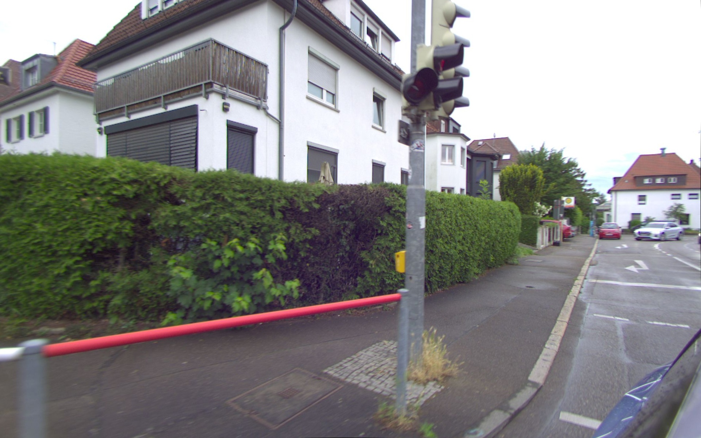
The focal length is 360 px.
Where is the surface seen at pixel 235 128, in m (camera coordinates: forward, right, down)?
(8.97, -2.73, -2.06)

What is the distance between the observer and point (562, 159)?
3862cm

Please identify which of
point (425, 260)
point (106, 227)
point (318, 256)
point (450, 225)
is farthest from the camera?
point (450, 225)

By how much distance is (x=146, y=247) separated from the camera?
4.53 m

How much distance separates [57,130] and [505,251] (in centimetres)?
2096

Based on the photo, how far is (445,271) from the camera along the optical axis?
7196mm

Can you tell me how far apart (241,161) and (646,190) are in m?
68.6

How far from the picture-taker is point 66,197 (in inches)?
162

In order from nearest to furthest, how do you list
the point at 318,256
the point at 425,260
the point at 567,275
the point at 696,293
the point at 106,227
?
the point at 106,227 < the point at 318,256 < the point at 425,260 < the point at 696,293 < the point at 567,275

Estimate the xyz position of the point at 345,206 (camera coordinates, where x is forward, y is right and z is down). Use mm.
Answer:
(5253, -6, -115)

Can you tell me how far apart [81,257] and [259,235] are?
2.08m

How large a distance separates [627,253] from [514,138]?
3282cm

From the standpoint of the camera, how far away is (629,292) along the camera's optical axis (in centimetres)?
778

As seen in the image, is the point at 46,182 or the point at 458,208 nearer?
the point at 46,182

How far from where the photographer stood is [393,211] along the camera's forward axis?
572 cm

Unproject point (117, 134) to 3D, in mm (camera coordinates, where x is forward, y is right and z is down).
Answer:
(10657, -6711, -2276)

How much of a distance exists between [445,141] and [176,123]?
21.1m

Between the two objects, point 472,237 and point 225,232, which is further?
point 472,237

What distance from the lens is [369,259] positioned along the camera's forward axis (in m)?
5.43

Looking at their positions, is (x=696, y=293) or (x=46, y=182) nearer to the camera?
(x=46, y=182)

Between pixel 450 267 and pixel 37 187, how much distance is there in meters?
6.75

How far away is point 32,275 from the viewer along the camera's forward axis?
4.18m

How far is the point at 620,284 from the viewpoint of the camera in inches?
345
